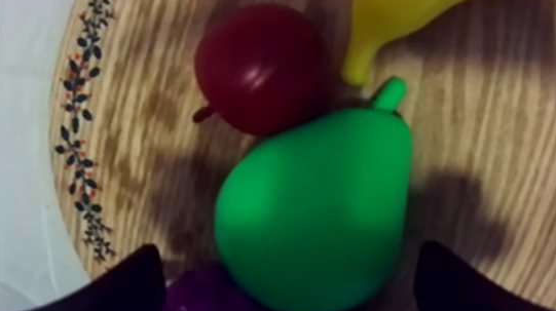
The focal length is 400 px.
If I'm looking through this camera, how far away is the wooden board at pixel (524,160)? (Unit: meters) Number only.

0.14

Estimate depth: the small red fruit at pixel (256,66). (Unit: meters) Number only.

0.13

Quick one: depth of the banana at pixel (443,7)? (Unit: meters) Number only.

0.13

For the log: distance between the wooden board at pixel (524,160) and the small red fruit at pixel (256,66)? (Unit: meters) Number only.

0.11

What's the length of the vector from the bright green pear at pixel (313,217) to the banana at pixel (443,7)? (Unit: meters) Number only.

0.09

distance the point at (481,22) and the point at (128,130)
(Unit: meters) Number only.

0.17

